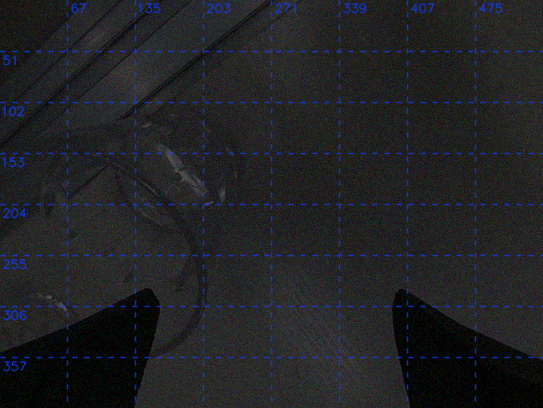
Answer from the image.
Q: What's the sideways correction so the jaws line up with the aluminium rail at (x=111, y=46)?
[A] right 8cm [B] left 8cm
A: [B]
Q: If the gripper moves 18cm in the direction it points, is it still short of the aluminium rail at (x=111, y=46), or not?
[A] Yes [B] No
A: [B]
